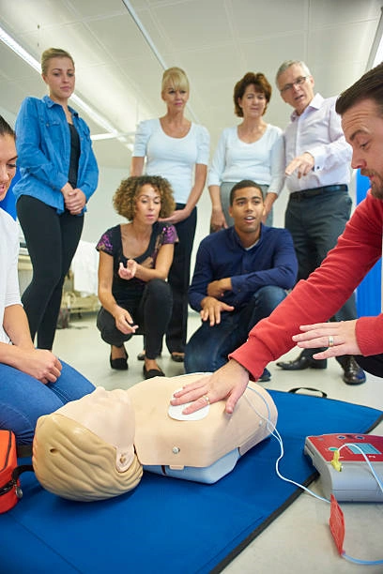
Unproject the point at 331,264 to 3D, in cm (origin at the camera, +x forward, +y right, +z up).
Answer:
(106, 36, 6)

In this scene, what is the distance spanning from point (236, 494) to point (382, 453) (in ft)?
1.11

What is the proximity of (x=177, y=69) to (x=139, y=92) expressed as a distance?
2.59 meters

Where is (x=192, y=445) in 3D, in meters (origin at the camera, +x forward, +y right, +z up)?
(0.88, 0.00, -0.34)

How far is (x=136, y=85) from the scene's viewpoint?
451cm

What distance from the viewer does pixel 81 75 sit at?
14.4 feet

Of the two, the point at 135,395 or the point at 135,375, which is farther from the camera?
the point at 135,375

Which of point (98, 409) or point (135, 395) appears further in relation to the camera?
point (135, 395)

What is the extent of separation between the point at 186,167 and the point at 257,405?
67.1 inches

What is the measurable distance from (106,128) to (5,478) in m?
5.56

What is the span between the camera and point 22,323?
1.21 m

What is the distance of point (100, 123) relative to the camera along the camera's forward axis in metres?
5.47

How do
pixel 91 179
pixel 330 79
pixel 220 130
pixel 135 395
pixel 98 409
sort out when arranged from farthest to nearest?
pixel 220 130, pixel 330 79, pixel 91 179, pixel 135 395, pixel 98 409

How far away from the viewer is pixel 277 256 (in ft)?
6.55

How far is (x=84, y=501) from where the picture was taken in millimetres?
844

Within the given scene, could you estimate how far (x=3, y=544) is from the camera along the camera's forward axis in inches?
27.7

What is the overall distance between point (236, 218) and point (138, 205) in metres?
0.51

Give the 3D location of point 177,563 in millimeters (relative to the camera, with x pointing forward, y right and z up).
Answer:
(668, -22, -444)

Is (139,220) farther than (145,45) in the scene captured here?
No

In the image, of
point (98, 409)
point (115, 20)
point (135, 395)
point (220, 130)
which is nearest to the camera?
point (98, 409)

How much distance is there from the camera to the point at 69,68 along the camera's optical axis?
1900 mm

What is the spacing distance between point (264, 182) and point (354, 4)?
2.11 metres

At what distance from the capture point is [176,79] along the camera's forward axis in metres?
2.29
